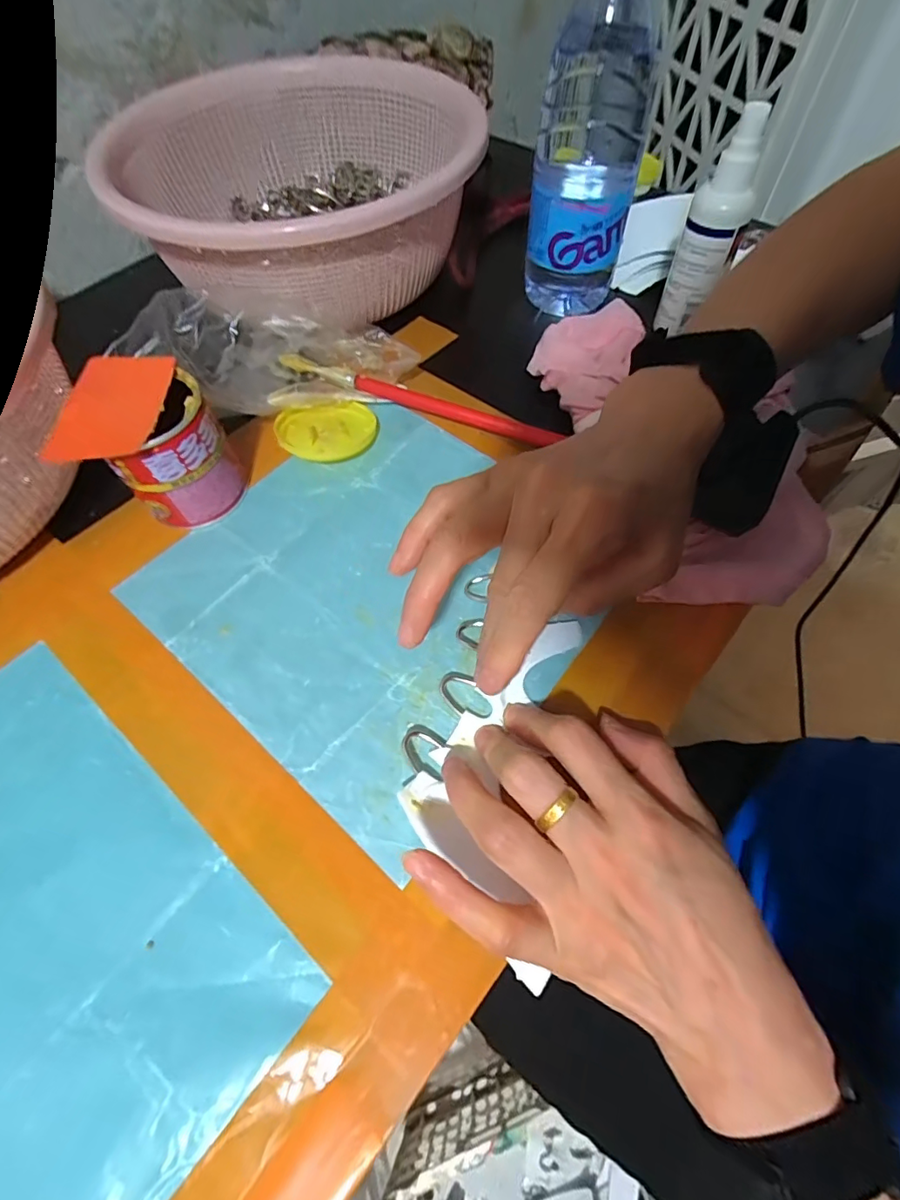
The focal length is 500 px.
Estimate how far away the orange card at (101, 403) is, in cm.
27.3
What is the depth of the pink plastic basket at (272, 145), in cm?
40.9
